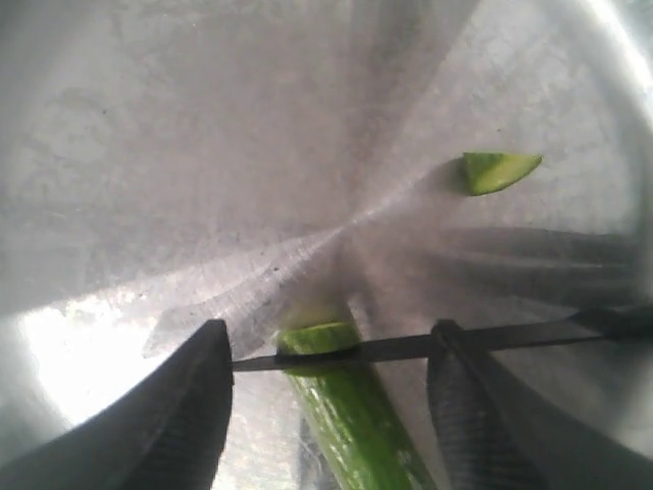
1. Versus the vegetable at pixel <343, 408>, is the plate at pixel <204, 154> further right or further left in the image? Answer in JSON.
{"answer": "left"}
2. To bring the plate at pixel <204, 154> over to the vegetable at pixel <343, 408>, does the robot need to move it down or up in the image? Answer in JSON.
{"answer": "down"}
